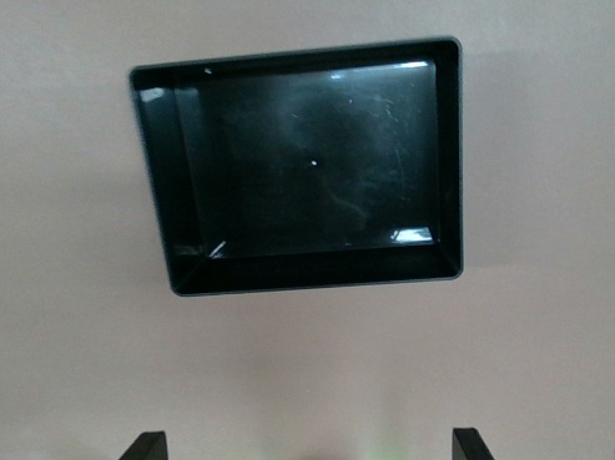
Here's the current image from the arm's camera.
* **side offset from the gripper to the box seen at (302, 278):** left by 3.1 centimeters
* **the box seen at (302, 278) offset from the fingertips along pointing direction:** 38.7 centimeters
